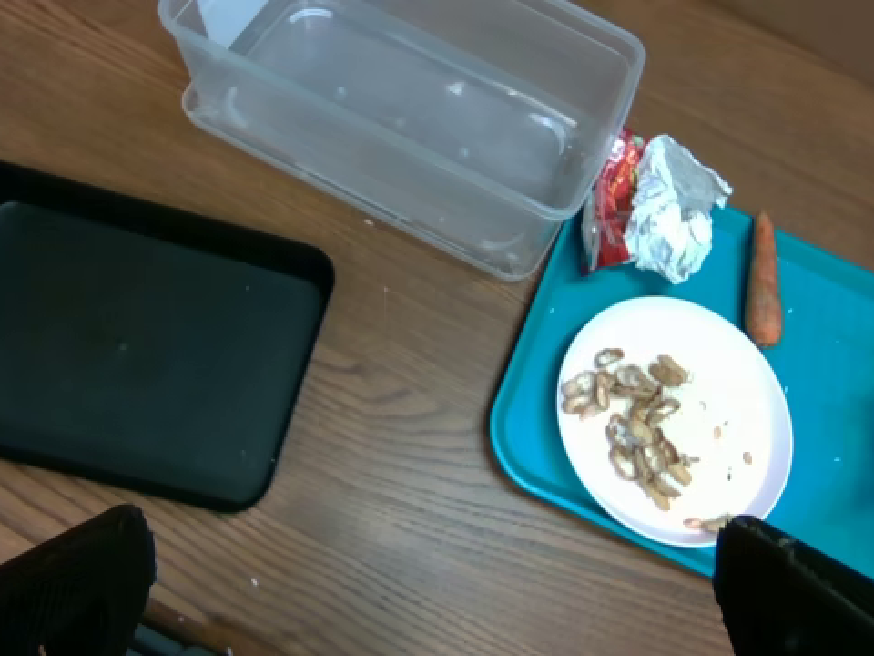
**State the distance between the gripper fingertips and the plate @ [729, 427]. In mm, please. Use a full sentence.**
Distance from the claw tips to the plate @ [729, 427] is estimated at 422 mm.

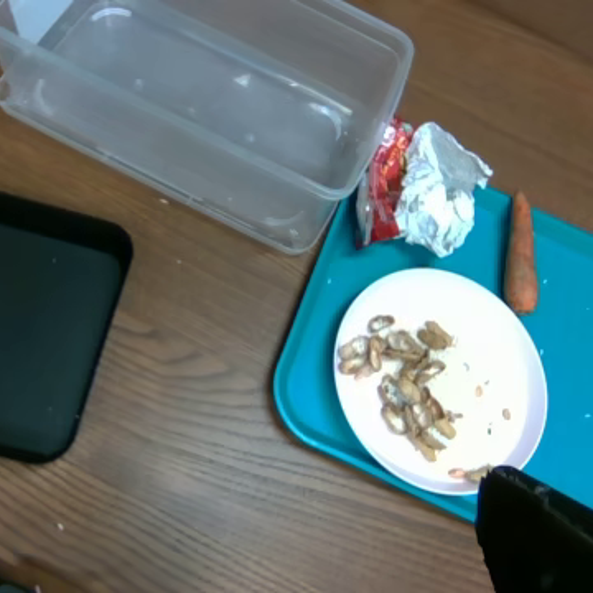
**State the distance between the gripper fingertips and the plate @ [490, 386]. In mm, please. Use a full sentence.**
Distance from the claw tips to the plate @ [490, 386] is estimated at 422 mm.

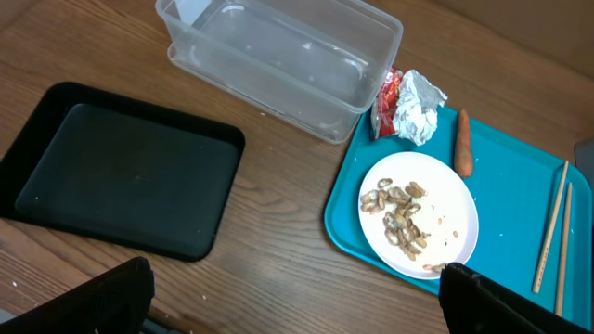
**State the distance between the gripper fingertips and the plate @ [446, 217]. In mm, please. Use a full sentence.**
Distance from the claw tips to the plate @ [446, 217] is estimated at 422 mm.

